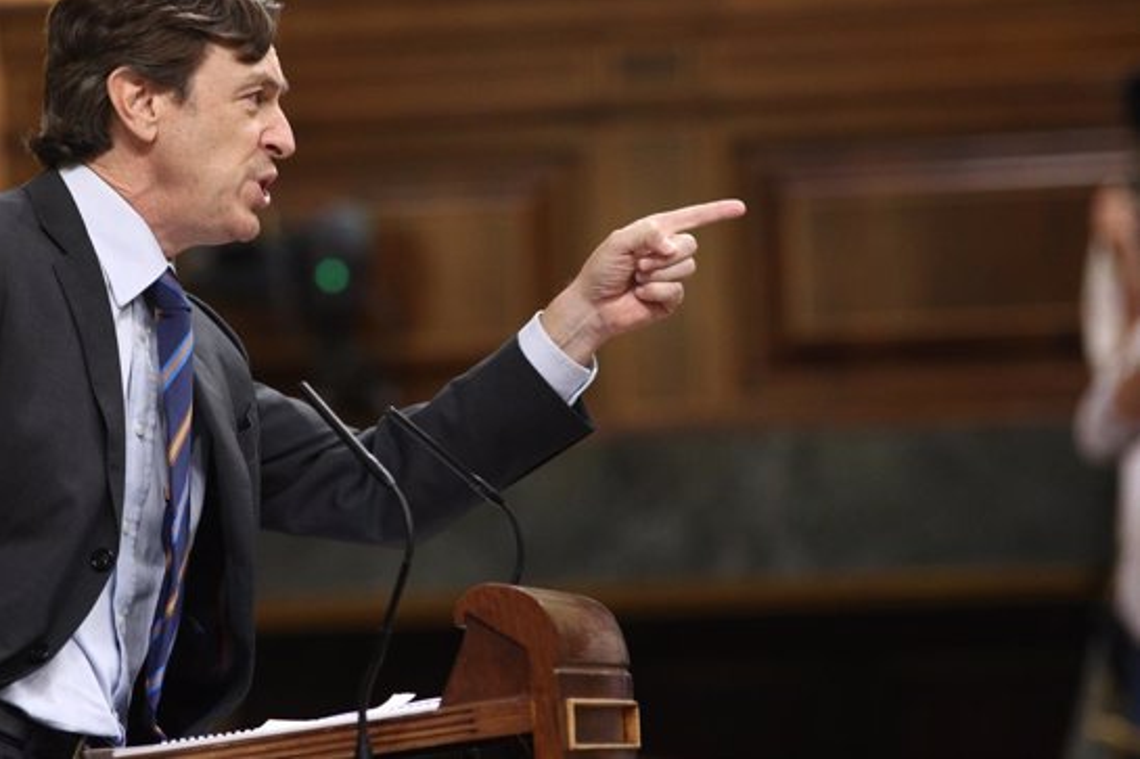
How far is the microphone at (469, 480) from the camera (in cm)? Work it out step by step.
Edges: (389, 406), (522, 582)
Physical size across the line of sight ~ 21.3 cm
Size in pixels = sqrt((522 - 389)**2 + (582 - 406)**2) = 221 px
Focal length ~ 4980 px
Depth = focal length * physical size / size in pixels = 4980 * 21.3 / 221 = 480.0 cm
